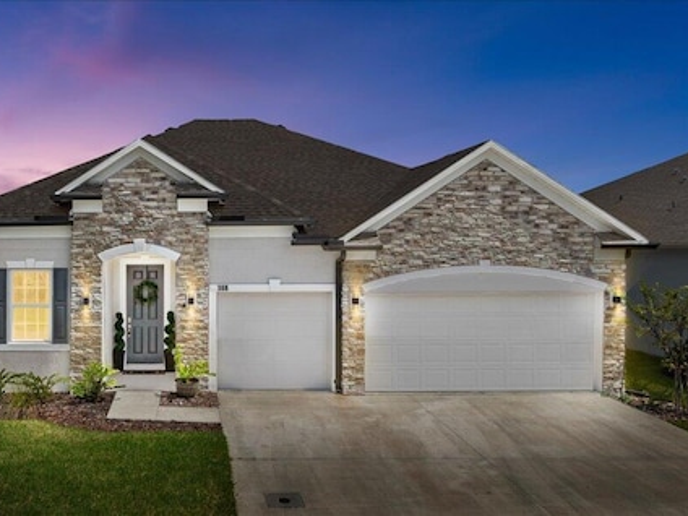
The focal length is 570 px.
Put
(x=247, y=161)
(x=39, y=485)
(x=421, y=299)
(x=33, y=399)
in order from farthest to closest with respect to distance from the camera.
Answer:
(x=247, y=161), (x=421, y=299), (x=33, y=399), (x=39, y=485)

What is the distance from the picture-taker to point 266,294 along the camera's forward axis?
41.7 ft

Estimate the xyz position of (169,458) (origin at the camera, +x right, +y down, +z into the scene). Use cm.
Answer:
(-254, 291, 811)

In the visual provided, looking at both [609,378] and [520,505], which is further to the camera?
[609,378]

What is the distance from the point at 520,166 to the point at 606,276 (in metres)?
3.13

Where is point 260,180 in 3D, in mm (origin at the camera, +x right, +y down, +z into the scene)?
(-2419, -2214, 16276)

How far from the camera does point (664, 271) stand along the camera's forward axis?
18.6m

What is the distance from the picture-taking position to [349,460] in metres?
8.61

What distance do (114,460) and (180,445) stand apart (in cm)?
110

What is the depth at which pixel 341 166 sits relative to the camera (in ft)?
59.0

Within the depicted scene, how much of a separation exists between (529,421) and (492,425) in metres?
0.90

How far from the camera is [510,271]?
13.1 m

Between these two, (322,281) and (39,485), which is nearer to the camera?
(39,485)

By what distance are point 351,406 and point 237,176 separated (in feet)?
25.6

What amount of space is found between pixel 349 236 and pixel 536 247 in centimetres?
416

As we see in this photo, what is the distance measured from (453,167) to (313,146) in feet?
24.5

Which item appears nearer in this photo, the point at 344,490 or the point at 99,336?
the point at 344,490

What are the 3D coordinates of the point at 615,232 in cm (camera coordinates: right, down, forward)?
(594, -56, 1331)

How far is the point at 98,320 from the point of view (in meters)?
11.9

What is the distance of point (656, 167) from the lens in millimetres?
23829

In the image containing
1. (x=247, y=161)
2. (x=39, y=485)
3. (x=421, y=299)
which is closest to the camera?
(x=39, y=485)

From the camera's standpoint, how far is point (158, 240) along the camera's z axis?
12130 mm

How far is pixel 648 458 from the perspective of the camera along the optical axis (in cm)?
935
